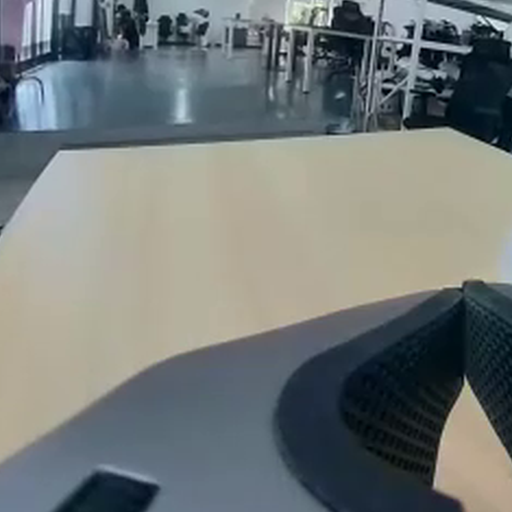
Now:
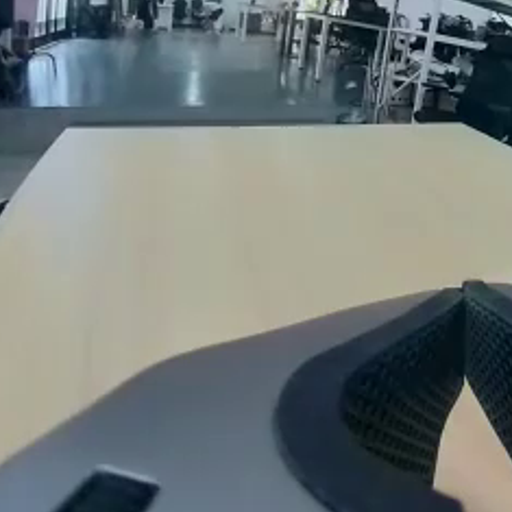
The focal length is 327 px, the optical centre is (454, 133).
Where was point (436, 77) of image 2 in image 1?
[424, 83]
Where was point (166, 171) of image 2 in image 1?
[159, 189]
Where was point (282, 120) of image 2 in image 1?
[272, 134]
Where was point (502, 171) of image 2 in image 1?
[492, 172]
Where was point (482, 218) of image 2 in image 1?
[473, 220]
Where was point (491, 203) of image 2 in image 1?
[481, 205]
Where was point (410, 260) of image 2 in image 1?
[403, 264]
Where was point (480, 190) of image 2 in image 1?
[470, 192]
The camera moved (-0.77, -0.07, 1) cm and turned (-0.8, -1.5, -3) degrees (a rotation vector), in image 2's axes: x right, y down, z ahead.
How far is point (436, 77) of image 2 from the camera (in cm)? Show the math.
Same point in image 1: (424, 83)
Lens distortion: small
With the camera's turn undone = (424, 83) rotated by (0.8, 1.5, 3) degrees = (435, 77)
Disparity in x = 435 - 436 = -1 px, too small to triangulate
Depth by eye ≈ 239.2 cm
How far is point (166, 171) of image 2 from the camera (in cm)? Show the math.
Same point in image 1: (159, 189)
Lens distortion: too large to triangulate
Depth by eye ≈ 39.2 cm
